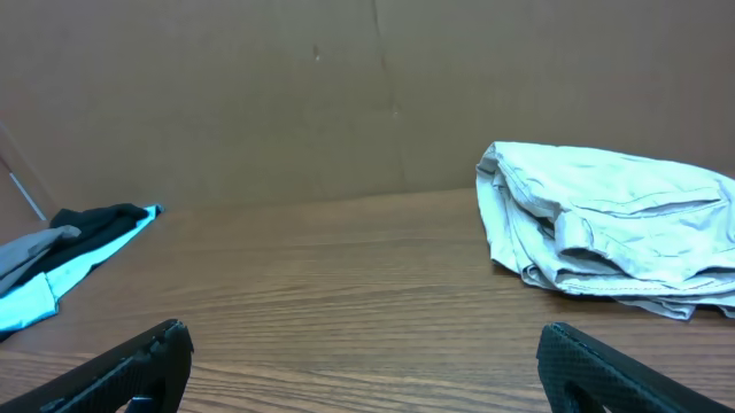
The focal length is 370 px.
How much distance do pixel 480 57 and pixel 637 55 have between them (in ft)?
0.670

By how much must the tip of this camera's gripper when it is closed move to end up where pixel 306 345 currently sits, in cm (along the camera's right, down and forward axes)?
(-5.6, 10.3, 26.7)

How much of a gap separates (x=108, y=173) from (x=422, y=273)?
0.708 meters

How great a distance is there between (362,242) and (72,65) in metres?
0.621

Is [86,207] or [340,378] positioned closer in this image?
[340,378]

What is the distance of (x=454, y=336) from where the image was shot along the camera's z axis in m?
0.339

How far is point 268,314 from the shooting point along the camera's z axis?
0.417 m

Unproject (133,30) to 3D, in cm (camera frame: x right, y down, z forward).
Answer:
(-38.1, -28.9, 61.0)

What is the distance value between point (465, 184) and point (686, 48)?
33.5 centimetres

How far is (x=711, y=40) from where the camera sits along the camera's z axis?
473mm

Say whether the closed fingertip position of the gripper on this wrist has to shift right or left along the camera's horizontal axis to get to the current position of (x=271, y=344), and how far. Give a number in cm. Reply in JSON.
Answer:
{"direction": "left", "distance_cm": 9.3}

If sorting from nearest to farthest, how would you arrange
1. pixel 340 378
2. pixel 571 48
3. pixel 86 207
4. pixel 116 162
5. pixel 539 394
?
pixel 539 394
pixel 340 378
pixel 571 48
pixel 116 162
pixel 86 207

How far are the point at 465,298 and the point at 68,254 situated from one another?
669mm

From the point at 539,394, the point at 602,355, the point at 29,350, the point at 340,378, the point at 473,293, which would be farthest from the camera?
the point at 29,350

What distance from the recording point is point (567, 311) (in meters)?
0.340

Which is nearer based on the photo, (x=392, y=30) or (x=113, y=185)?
(x=392, y=30)

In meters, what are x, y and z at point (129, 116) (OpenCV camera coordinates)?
(-0.441, -0.166, 0.692)

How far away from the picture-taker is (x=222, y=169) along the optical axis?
0.709m

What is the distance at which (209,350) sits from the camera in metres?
0.380

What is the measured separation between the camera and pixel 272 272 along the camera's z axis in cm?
49.6

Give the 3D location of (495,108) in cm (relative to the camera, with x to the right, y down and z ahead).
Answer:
(19.9, -14.7, 56.4)

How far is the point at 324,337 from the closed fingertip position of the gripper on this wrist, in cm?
29.1

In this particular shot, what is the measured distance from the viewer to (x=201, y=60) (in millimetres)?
612

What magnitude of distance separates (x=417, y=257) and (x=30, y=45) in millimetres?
777

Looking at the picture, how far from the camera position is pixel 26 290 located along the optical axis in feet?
1.807

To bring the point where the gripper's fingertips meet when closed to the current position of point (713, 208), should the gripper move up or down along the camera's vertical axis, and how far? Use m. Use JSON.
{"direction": "up", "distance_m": 0.032}

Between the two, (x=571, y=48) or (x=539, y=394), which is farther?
(x=571, y=48)
